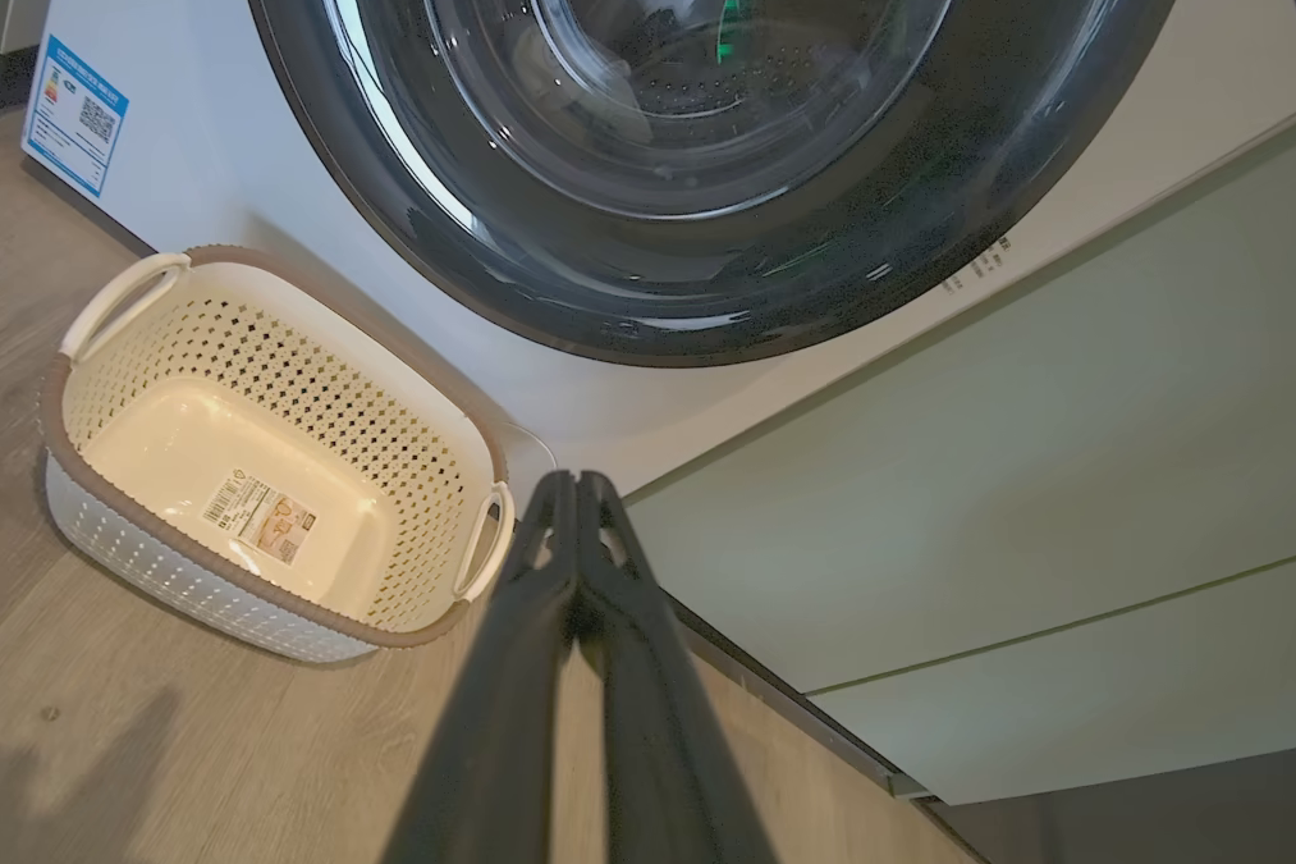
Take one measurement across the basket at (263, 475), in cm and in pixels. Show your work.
Real span ≈ 24.2 cm
Edge pixels: (167, 603), (370, 337)
Span in pixels = √((370 - 167)² + (603 - 337)²) = 335 px
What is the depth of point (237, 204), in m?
0.499
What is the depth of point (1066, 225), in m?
0.375
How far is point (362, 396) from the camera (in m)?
0.556
